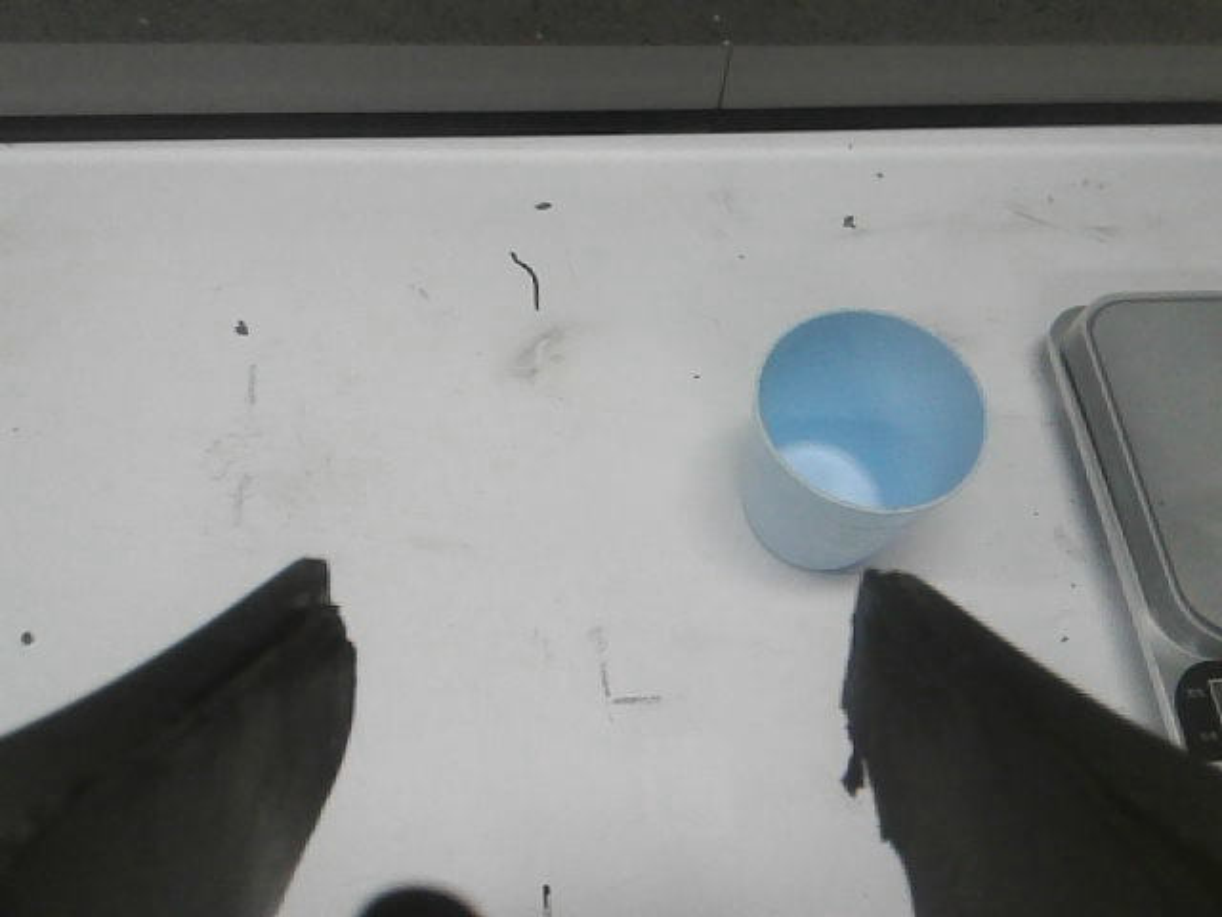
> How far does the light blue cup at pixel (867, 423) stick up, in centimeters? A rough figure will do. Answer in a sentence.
As it sits, the light blue cup at pixel (867, 423) is 8cm tall.
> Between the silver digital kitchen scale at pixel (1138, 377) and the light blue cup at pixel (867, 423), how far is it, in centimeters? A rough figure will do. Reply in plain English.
Straight-line distance, the light blue cup at pixel (867, 423) to the silver digital kitchen scale at pixel (1138, 377): 11cm.
